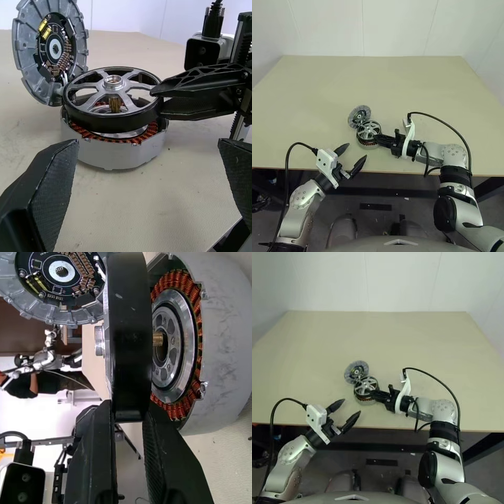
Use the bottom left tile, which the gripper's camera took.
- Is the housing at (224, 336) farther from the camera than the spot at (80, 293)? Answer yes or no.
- No.
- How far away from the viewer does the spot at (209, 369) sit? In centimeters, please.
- I'd say 9.2 cm.
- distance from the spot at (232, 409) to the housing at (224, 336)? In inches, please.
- roughly 1.3 in
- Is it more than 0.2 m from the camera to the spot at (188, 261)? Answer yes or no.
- No.
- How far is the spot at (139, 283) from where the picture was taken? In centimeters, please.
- 7.8 cm, roughly.
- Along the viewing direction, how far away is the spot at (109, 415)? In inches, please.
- It's about 3.3 in away.
